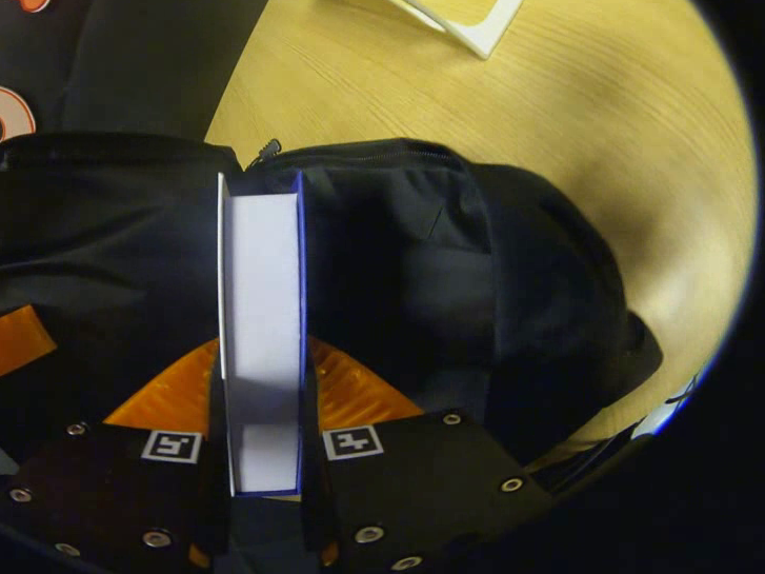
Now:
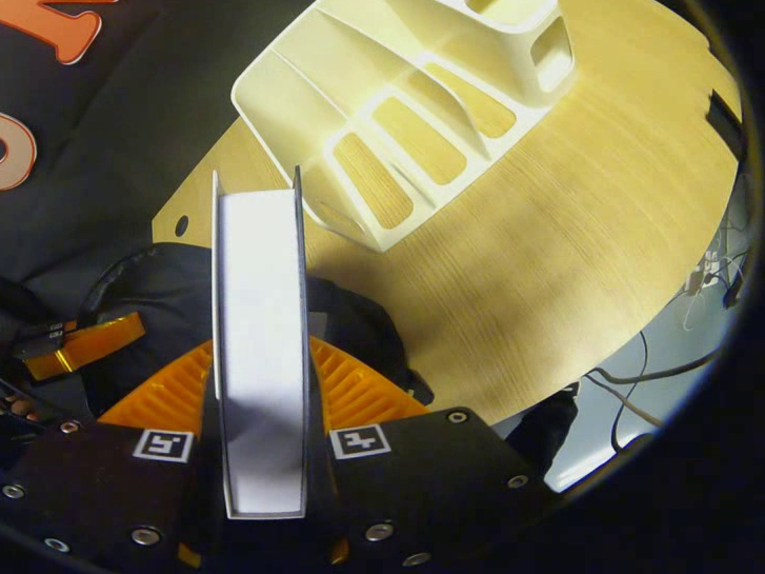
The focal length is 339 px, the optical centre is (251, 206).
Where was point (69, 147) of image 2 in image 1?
[68, 105]
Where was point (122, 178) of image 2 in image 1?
[138, 130]
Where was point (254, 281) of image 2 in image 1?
moved
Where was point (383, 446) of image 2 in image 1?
on the gripper
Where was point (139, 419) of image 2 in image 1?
on the gripper
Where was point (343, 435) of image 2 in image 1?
on the gripper
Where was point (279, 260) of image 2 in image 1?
moved
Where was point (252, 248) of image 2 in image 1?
moved
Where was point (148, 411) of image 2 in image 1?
on the gripper
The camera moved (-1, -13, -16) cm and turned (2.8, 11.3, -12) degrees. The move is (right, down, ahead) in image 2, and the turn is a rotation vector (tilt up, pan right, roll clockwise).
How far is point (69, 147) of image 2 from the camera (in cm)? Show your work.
Same point in image 1: (68, 105)
Lens distortion: too large to triangulate
Depth by eye ~ 65.5 cm
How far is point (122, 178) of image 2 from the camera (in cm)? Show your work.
Same point in image 1: (138, 130)
Lens distortion: too large to triangulate
Depth by eye ~ 77.5 cm
